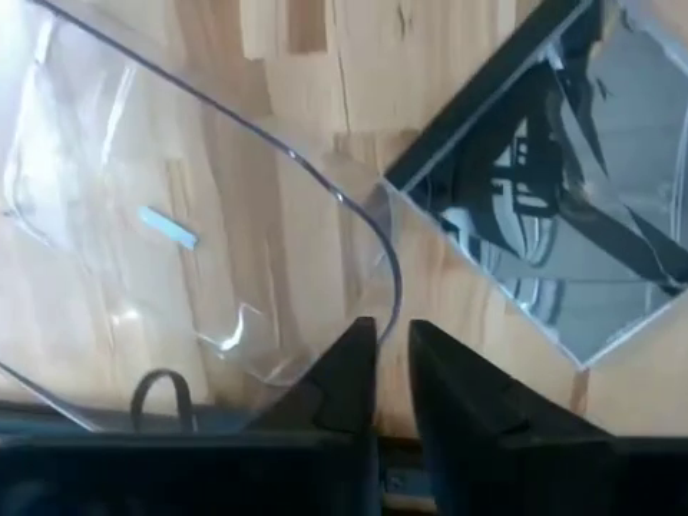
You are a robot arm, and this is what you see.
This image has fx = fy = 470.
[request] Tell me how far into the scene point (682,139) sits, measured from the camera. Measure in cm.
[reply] Roughly 20.4 cm.
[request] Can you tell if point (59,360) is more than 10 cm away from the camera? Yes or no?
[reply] Yes.
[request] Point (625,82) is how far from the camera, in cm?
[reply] Roughly 20.4 cm.
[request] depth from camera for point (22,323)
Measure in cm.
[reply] Roughly 32.5 cm.
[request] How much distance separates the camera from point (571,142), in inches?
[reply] Roughly 8.5 in.
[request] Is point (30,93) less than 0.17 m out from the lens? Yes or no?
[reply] No.
